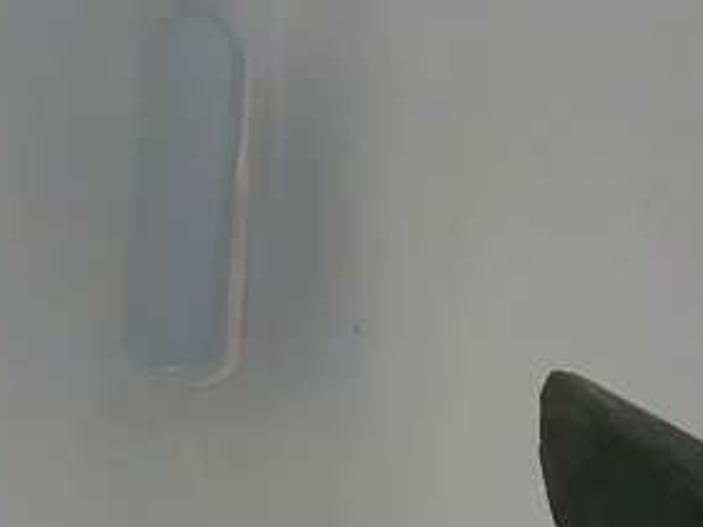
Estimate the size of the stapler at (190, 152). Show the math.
Real span ≈ 11.8 cm
Edge pixels: (178, 379), (198, 13)
Apparent span = √((198 − 178)² + (379 − 13)²) = 367 px
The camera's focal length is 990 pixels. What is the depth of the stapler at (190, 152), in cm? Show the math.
Depth = focal length × real span / apparent span = 990 × 11.8 / 367 = 31.8 cm
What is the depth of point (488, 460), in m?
0.300
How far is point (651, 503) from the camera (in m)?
0.106
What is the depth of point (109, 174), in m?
0.319
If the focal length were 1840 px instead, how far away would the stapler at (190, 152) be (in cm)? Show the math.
Depth = focal length × real span / apparent span = 1840 × 11.8 / 367 = 59.2 cm
